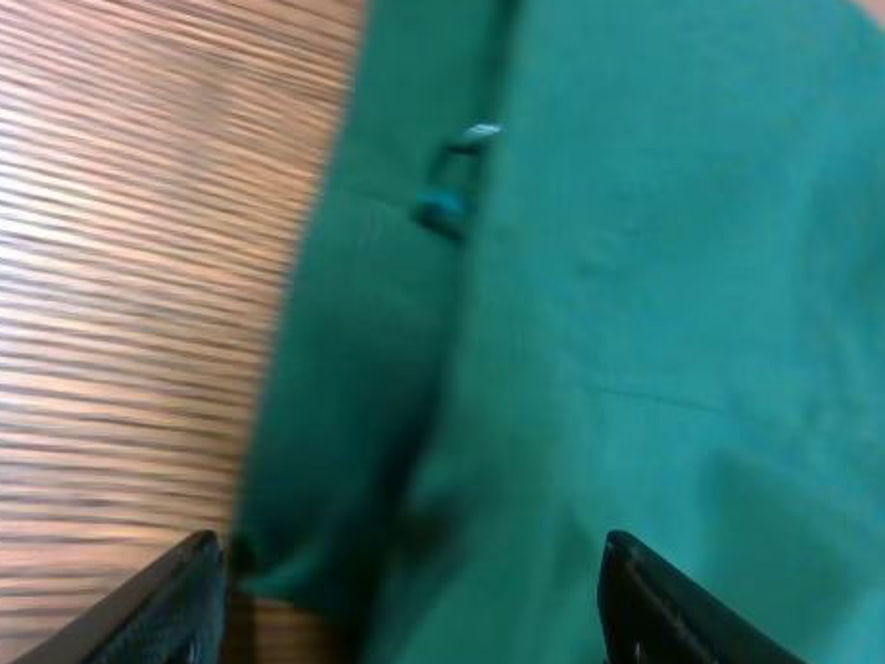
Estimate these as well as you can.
**Question:** The green garment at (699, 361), left or right of the fingertips, and how much?
a: 2.9 inches to the left
b: 2.9 inches to the right
**Answer:** b

**Question:** If the gripper moves 6 inches in the direction it points, is it still short of the green garment, or not?
a: Yes
b: No
**Answer:** b

